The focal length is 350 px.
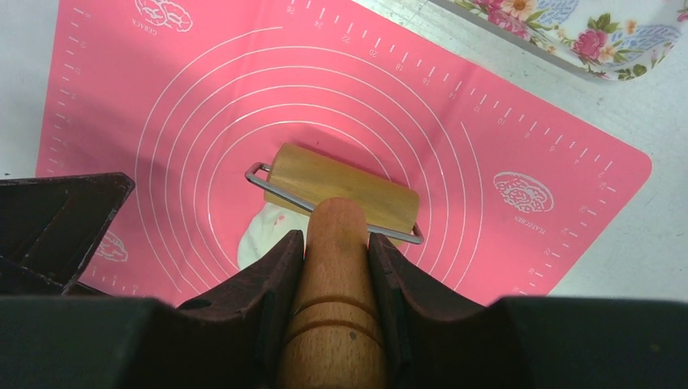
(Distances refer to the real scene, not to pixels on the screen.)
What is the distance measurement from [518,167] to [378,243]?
162 millimetres

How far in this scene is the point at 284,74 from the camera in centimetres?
23.2

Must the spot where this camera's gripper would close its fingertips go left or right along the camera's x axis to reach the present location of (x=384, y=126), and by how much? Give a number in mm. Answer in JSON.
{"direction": "right", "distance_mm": 32}

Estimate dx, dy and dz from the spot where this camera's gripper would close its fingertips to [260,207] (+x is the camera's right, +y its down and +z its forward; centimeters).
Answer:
(-5.8, -0.8, 11.9)

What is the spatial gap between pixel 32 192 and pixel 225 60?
0.431 feet

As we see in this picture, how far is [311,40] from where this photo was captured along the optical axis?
22.3 cm

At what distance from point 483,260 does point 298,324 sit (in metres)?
0.210

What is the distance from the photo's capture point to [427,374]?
5.3cm

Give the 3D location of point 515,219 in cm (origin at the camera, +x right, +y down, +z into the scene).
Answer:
(12.4, 1.8, 25.0)

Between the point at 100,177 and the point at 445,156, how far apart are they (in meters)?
0.215

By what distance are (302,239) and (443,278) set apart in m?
0.179

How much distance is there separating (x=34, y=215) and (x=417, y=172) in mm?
220

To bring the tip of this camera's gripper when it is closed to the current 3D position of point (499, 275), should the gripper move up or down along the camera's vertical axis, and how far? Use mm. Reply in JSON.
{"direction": "down", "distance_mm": 44}

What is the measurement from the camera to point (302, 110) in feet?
0.785

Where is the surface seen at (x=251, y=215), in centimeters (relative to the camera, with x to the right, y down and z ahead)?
(-6.9, 1.7, 27.2)

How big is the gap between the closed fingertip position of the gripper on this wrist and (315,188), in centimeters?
7.3

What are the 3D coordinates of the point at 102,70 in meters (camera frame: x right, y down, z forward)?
(-0.167, -0.087, 0.244)

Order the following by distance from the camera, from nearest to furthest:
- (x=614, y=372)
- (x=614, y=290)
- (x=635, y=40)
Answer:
(x=614, y=372) → (x=635, y=40) → (x=614, y=290)

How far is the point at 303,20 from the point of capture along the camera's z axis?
21.9 cm

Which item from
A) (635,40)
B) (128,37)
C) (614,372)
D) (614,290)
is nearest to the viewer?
(614,372)

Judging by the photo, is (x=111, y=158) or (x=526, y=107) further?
(x=111, y=158)

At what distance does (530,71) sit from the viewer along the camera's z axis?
21.6cm

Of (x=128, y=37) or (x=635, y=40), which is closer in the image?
(x=635, y=40)

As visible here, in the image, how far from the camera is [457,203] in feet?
0.822

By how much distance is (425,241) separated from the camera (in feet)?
0.865

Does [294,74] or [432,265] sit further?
[432,265]

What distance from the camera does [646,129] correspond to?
8.67 inches
